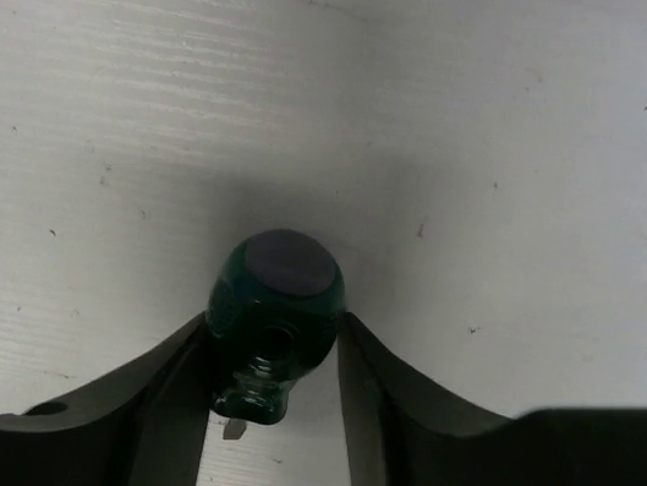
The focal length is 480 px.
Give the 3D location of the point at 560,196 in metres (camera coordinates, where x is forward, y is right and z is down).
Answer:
(0.124, 0.060, -0.012)

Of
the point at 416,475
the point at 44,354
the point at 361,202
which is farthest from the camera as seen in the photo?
the point at 44,354

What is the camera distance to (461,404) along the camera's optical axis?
80 millimetres

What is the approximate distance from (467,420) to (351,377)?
53 millimetres

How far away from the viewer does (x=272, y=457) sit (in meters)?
0.19

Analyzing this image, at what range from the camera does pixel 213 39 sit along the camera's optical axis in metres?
0.10

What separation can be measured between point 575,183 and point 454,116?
0.120 ft

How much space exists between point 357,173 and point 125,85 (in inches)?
2.28

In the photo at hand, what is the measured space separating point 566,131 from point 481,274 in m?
0.04

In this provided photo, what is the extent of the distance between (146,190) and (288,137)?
40mm

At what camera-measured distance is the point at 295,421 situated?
6.84 inches

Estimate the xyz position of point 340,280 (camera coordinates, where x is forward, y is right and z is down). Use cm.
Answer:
(12.6, 0.4, 1.0)

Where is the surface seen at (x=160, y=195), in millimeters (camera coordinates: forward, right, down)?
(123, -42, -12)

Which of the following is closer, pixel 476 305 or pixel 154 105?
pixel 154 105

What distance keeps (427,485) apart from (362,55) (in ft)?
0.28

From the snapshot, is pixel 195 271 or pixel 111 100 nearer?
pixel 111 100

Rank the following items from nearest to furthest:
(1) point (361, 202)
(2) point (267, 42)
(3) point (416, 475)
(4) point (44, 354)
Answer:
(3) point (416, 475) < (2) point (267, 42) < (1) point (361, 202) < (4) point (44, 354)

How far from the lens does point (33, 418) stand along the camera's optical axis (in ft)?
0.21

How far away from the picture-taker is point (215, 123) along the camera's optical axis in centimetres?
11.3

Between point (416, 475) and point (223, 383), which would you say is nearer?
point (416, 475)

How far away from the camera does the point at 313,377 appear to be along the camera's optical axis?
161mm

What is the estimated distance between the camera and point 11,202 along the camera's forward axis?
0.405 feet

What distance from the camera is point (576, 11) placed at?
4.01 inches
